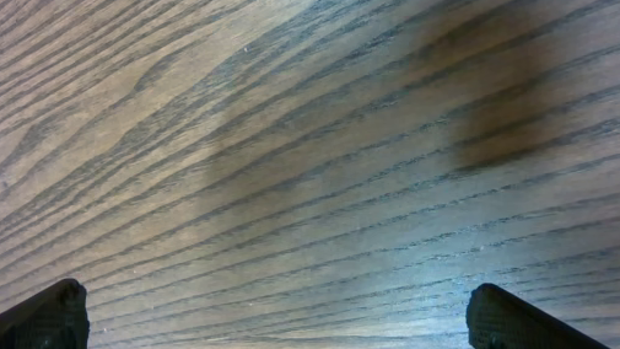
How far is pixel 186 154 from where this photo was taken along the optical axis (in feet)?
0.48

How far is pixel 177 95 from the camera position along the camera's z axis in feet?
0.45

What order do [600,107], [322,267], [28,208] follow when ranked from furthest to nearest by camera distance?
[28,208] > [322,267] > [600,107]

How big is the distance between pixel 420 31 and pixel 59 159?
0.510 feet

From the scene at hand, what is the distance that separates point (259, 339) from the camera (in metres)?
0.18

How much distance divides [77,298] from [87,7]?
0.10m

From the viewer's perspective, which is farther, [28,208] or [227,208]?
[28,208]

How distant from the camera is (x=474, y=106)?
0.11 metres

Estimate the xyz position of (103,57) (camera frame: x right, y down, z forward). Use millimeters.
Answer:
(-76, -43, 141)

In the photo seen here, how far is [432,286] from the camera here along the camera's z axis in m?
0.14

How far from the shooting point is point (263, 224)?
0.493ft

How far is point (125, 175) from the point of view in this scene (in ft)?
0.53

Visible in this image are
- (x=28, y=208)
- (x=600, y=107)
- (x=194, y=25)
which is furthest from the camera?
(x=28, y=208)

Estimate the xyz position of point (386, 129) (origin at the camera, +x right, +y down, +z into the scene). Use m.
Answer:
(0.023, -0.014, 0.123)

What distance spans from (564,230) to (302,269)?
3.39 inches

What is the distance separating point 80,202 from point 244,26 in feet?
0.38

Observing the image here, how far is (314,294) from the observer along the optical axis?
15.7 centimetres

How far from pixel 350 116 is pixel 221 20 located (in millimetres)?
51

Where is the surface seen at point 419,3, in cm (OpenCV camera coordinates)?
(2.9, -4.6, 10.6)

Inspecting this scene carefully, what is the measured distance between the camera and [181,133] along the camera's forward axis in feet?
0.47

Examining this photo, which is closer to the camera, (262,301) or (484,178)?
(484,178)

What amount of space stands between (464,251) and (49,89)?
0.17 meters

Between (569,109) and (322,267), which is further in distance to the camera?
(322,267)
